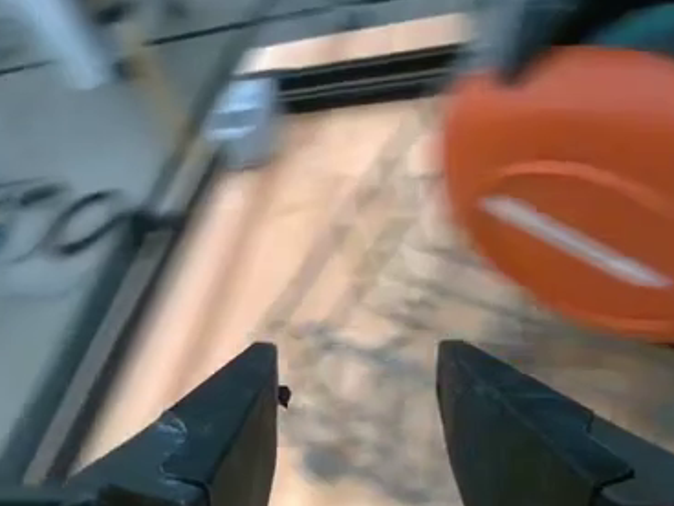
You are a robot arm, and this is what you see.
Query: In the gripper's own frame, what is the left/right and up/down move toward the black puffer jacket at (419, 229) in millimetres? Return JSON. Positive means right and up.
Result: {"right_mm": null, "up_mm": null}
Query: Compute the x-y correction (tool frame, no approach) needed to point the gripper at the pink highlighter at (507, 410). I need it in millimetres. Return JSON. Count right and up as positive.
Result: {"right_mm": null, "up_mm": null}
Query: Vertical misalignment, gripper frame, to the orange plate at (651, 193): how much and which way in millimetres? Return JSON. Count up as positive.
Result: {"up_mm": 3}
